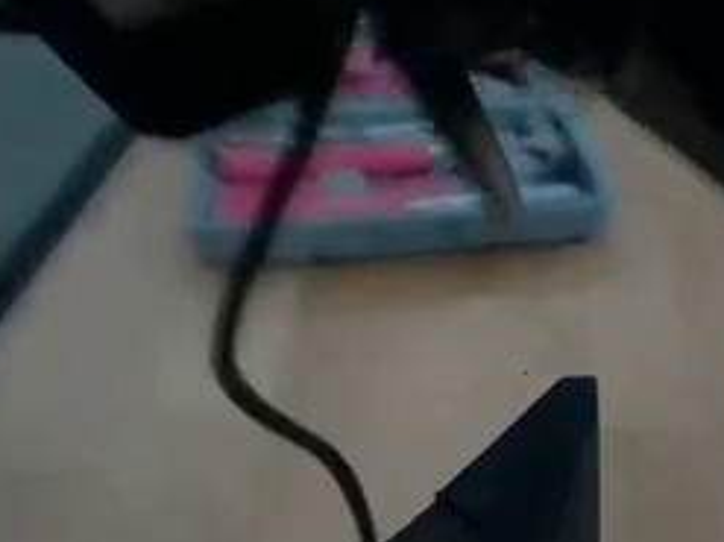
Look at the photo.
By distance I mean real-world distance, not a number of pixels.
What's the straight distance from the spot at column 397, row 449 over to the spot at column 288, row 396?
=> around 52 millimeters
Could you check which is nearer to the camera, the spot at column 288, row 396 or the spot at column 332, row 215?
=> the spot at column 288, row 396
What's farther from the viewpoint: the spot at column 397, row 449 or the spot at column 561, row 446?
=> the spot at column 397, row 449
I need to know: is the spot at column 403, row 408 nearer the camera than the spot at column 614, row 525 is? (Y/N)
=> N
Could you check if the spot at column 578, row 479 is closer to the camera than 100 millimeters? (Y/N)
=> Y
